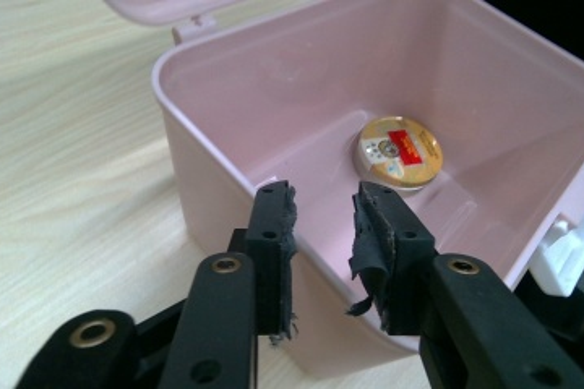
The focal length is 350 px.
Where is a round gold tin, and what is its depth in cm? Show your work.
Pixel: (399, 158)
Opposite edges: (356, 153), (442, 153)
Apparent span = 442 - 356 = 86 px
Actual span ~ 7.3 cm
Distance = focal length * actual span / apparent span = 350 * 7.3 / 86 = 29.7 cm
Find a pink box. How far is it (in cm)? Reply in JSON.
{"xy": [273, 88], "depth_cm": 22.5}
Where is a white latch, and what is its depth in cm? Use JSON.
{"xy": [562, 255], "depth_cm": 15.6}
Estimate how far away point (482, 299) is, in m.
0.060
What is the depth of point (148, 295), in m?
0.216
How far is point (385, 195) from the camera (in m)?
0.099
